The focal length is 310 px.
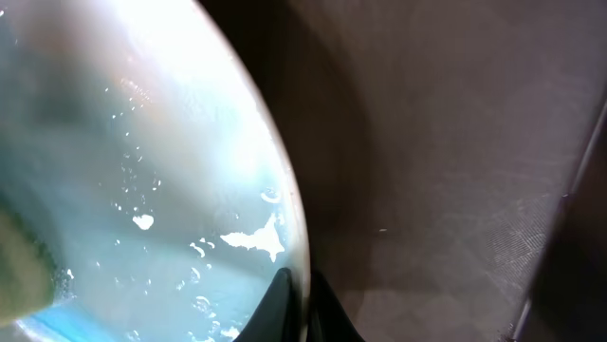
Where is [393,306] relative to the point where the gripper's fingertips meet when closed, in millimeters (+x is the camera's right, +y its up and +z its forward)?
(29, -8, 1)

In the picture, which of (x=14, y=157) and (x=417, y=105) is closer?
(x=417, y=105)

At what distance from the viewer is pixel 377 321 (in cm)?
9.9

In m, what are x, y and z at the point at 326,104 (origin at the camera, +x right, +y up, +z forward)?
(0.007, 0.017, 0.080)

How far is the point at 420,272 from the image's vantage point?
0.294ft

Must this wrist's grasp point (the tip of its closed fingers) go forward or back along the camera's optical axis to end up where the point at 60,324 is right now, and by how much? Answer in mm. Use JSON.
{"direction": "forward", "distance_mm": 29}

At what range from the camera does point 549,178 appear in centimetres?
7.2

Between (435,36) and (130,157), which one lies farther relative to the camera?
(130,157)

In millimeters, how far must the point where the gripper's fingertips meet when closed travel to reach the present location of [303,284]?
11

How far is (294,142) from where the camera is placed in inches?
3.35

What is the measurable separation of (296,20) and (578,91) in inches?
2.53

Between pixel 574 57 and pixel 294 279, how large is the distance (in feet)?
0.27

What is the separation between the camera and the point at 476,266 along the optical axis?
0.09 m

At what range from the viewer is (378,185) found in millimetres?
84

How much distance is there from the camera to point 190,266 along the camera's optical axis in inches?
3.96

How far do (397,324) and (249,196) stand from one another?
0.06 metres

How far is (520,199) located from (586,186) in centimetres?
1.3

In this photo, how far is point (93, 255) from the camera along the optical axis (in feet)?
0.36

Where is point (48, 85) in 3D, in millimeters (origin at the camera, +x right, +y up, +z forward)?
(-77, 26, 93)

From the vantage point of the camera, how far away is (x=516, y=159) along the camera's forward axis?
0.07 metres

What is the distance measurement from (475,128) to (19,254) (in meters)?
0.16

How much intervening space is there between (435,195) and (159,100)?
7.9 cm

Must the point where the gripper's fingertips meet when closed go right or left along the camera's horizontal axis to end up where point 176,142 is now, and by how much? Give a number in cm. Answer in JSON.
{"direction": "left", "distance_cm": 3.5}

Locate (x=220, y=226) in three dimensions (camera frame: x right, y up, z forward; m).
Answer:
(-0.024, -0.017, 0.092)
